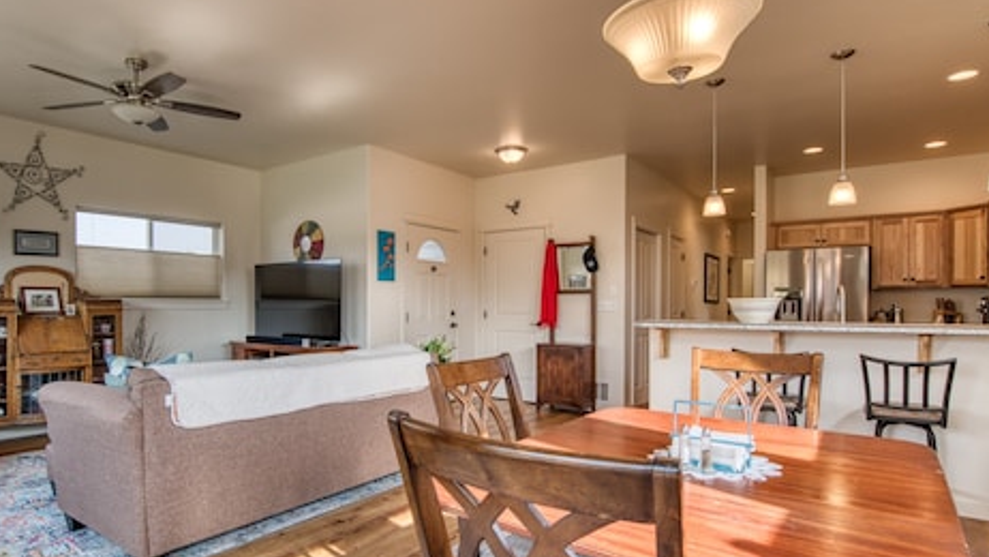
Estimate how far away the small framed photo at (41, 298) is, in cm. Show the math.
Opposite edges: (20, 300), (62, 300)
Real span ≈ 36.4 cm
Apparent span = 62 − 20 = 42 px
Focal length ≈ 580 px
Distance from the camera = focal length × real span ÷ apparent span = 580 × 36.4 ÷ 42 = 502.7 cm
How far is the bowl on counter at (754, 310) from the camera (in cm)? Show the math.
Opposite edges: (728, 303), (781, 302)
Real span ≈ 33.3 cm
Apparent span = √((781 − 728)² + (303 − 302)²) = 53 px
Distance from the camera = focal length × real span ÷ apparent span = 580 × 33.3 ÷ 53 = 364.4 cm
